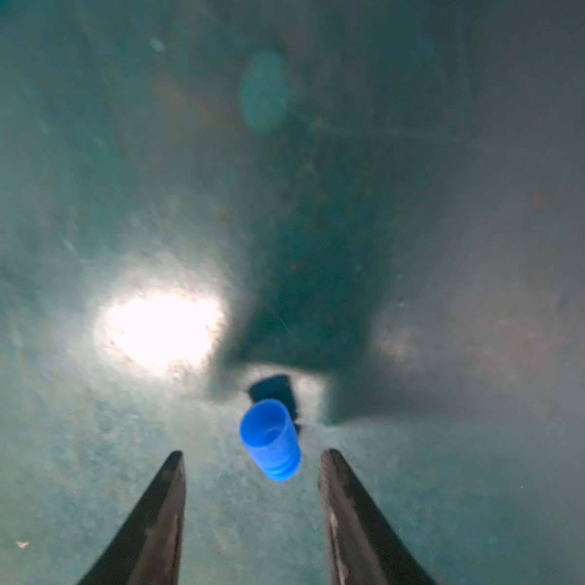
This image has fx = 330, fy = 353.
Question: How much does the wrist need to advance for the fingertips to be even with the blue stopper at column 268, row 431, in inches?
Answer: 0.2

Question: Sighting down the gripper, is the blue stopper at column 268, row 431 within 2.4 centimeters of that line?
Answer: Yes

